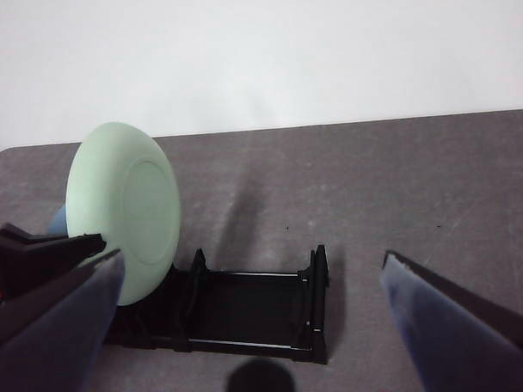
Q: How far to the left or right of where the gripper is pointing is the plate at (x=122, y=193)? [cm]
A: 13.3 cm to the left.
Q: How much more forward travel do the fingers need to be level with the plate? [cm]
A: 24.9 cm.
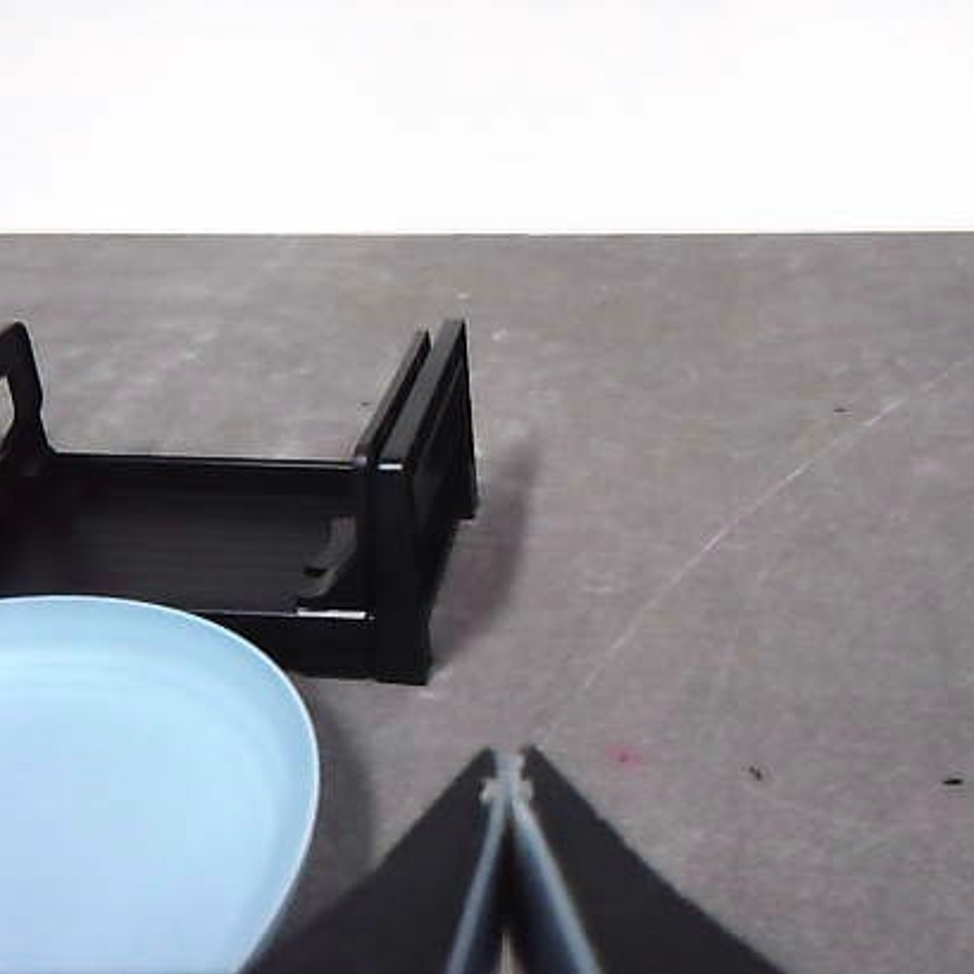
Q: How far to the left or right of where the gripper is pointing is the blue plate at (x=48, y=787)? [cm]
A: 13.1 cm to the left.
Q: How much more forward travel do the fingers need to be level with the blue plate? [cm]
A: 14.9 cm.
